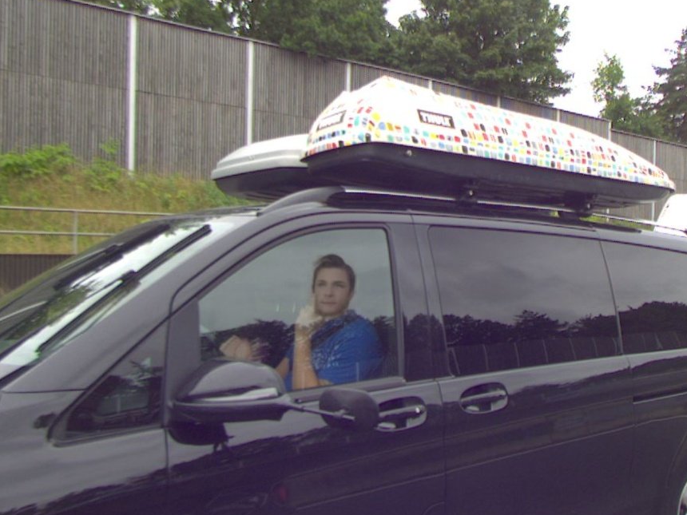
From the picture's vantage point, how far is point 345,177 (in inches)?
164

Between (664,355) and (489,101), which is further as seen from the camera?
(664,355)

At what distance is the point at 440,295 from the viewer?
9.15 ft

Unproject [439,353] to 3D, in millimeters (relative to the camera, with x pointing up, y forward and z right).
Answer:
(-389, 3330, 408)

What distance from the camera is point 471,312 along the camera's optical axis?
3.39 metres

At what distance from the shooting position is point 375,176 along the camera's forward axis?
3.92m

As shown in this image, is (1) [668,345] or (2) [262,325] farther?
(1) [668,345]

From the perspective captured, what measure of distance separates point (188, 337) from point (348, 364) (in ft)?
3.89

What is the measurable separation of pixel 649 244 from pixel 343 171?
1.63m

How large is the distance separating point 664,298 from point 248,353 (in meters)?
2.19

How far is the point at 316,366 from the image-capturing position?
4.04m

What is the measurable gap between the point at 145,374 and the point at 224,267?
42.9 inches

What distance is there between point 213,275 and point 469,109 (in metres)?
1.52

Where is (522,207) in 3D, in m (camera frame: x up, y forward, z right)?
(0.21, 3.41, 0.78)

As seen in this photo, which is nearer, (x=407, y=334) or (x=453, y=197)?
(x=407, y=334)

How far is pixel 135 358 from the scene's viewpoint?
3154 millimetres

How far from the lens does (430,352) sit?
331cm

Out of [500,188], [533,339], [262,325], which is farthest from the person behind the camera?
[500,188]

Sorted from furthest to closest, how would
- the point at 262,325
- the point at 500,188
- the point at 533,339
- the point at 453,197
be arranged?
1. the point at 500,188
2. the point at 453,197
3. the point at 533,339
4. the point at 262,325

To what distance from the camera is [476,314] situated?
337 cm

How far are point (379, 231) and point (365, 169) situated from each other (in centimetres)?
88

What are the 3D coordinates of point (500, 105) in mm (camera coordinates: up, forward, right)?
(648, 3485, 695)

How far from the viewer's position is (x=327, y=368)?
411 cm
